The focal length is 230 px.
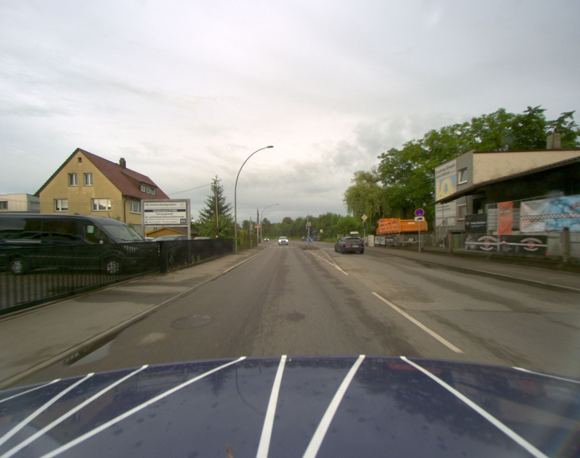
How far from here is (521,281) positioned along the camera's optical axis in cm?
782

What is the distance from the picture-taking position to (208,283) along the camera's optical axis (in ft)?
27.6

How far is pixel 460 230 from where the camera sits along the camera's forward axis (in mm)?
21158

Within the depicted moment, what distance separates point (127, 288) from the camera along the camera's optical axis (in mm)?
7256

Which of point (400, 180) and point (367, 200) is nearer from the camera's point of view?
point (367, 200)

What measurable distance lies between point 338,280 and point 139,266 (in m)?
7.25

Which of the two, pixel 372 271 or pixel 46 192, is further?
pixel 46 192

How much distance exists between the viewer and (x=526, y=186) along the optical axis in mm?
15193

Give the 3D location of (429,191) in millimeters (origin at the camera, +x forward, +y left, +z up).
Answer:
(30136, -17676, 4688)

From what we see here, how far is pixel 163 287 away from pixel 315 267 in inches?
278

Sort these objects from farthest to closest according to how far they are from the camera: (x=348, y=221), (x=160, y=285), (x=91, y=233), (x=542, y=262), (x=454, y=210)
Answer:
1. (x=348, y=221)
2. (x=454, y=210)
3. (x=542, y=262)
4. (x=91, y=233)
5. (x=160, y=285)

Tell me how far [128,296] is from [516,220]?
1833 cm

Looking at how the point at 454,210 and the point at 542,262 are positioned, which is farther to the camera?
the point at 454,210

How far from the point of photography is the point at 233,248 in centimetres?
2093

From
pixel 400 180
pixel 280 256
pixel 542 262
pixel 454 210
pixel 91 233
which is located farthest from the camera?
pixel 400 180

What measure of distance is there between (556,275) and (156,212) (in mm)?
17925

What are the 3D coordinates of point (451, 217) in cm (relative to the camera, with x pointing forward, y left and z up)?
(2235, -1522, 108)

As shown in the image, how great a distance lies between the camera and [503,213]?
12001 mm

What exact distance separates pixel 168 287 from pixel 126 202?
2316cm

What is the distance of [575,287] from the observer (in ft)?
22.7

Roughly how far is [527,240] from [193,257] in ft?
49.4

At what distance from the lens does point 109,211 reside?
24.7m

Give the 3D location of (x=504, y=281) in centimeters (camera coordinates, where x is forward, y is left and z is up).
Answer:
(823, -754, -186)
